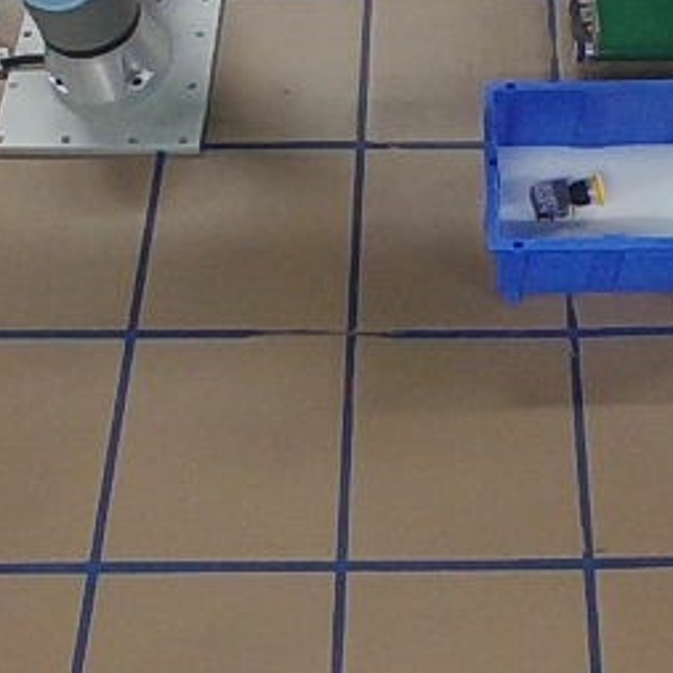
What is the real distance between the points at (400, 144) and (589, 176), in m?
0.239
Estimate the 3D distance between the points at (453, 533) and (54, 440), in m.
0.420
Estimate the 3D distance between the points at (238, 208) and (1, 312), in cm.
27.7
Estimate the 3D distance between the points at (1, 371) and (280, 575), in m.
0.377
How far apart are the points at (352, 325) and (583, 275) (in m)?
0.256
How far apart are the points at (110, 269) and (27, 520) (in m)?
0.274
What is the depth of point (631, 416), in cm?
101.3
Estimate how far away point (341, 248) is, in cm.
111.2
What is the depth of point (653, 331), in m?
1.059
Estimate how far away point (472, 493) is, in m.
0.978
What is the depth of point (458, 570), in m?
0.940
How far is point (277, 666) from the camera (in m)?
0.905
